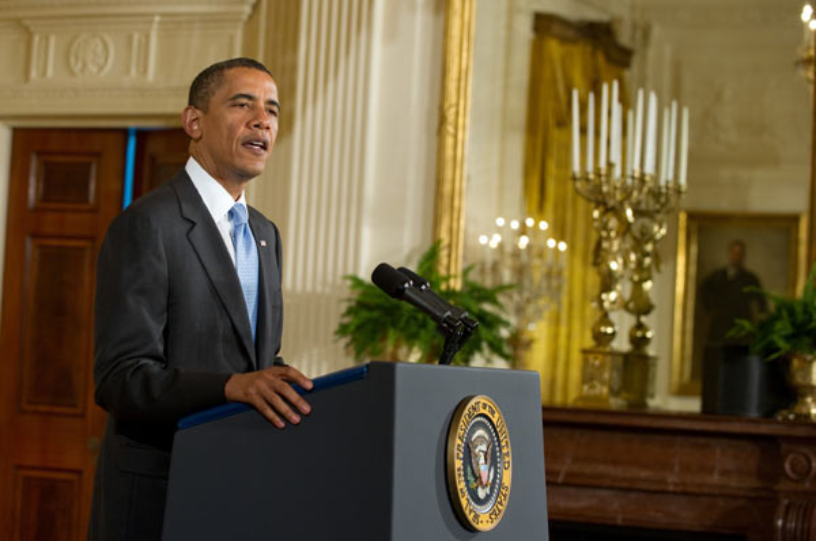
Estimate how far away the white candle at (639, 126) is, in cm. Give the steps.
Opposite edges: (640, 88), (636, 174)
Real size: about 38.3 cm
Apparent size = sqrt((640 - 636)^2 + (174 - 88)^2) = 86 px
Focal length: about 2140 px
Depth = focal length * real size / apparent size = 2140 * 38.3 / 86 = 953.0 cm
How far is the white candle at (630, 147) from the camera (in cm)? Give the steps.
Opposite edges: (631, 109), (629, 177)
Real size: about 30.3 cm
Apparent size = sqrt((631 - 629)^2 + (177 - 109)^2) = 68 px
Depth = focal length * real size / apparent size = 2140 * 30.3 / 68 = 953.6 cm
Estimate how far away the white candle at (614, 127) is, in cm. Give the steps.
Opposite edges: (617, 81), (614, 174)
Real size: about 41.7 cm
Apparent size = sqrt((617 - 614)^2 + (174 - 81)^2) = 93 px
Depth = focal length * real size / apparent size = 2140 * 41.7 / 93 = 959.5 cm
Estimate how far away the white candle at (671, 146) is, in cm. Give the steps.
Opposite edges: (674, 99), (670, 182)
Real size: about 36.7 cm
Apparent size = sqrt((674 - 670)^2 + (182 - 99)^2) = 83 px
Depth = focal length * real size / apparent size = 2140 * 36.7 / 83 = 946.2 cm
